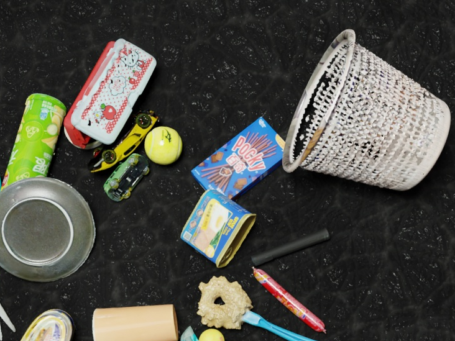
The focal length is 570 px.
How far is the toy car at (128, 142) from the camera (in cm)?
99.2
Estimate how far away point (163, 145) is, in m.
0.947
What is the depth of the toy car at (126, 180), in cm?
98.3
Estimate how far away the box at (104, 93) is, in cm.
98.8
